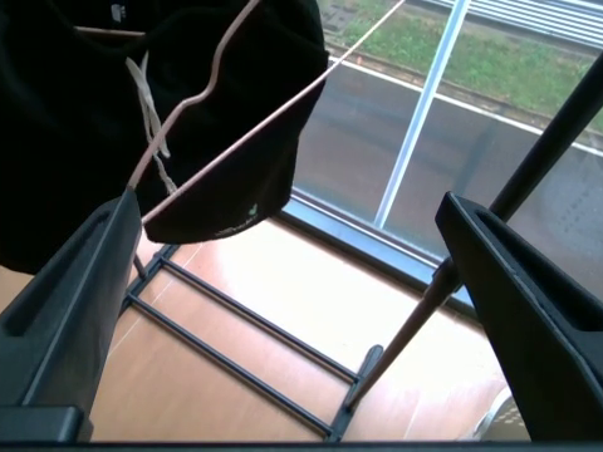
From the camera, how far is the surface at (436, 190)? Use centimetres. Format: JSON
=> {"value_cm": 120.3}
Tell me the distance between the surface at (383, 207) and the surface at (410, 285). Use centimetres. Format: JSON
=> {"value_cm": 26.3}
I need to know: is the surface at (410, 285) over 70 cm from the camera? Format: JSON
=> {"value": true}
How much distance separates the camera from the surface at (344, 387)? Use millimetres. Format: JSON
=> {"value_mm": 1094}
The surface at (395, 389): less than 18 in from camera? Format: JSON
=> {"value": false}
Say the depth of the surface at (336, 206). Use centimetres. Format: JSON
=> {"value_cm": 140.4}
